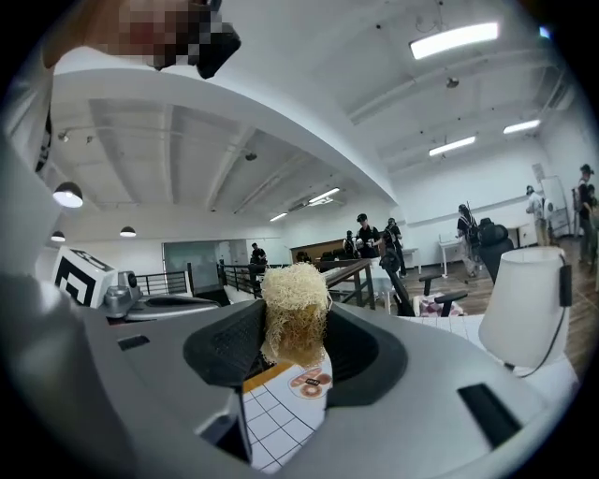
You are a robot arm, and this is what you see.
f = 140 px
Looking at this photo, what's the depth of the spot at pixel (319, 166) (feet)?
11.7 ft
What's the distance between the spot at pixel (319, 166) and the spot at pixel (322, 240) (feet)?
11.0 ft
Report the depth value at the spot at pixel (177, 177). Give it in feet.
10.5 ft
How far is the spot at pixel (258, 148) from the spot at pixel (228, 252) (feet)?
17.2 ft
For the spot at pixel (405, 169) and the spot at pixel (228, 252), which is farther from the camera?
The spot at pixel (228, 252)
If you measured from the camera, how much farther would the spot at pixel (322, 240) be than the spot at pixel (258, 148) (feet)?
10.9 ft
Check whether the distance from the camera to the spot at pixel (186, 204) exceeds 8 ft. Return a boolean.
True
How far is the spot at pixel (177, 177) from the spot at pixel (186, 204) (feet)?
7.0 ft
